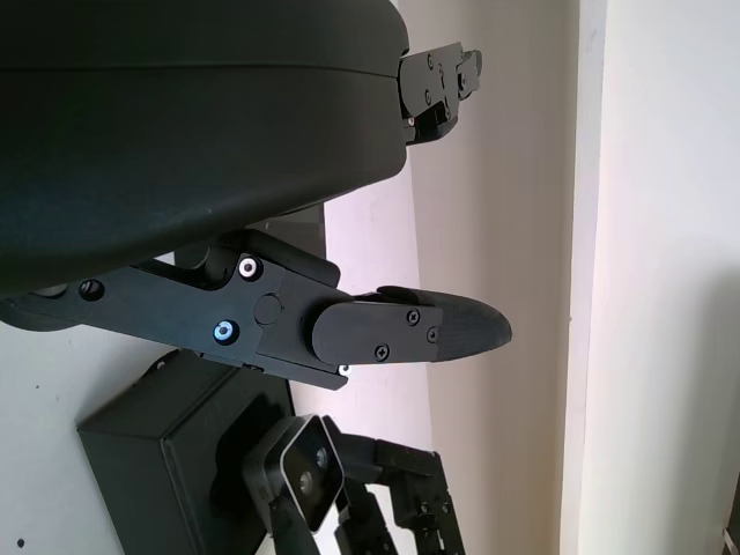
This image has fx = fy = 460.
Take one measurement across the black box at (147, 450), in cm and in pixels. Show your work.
True size ≈ 5.6 cm
Opposite edges: (80, 434), (240, 472)
Size in the image = √((240 − 80)² + (472 − 434)²) = 164 px
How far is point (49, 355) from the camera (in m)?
0.141
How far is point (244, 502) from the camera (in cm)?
17.5
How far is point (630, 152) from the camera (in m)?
0.413
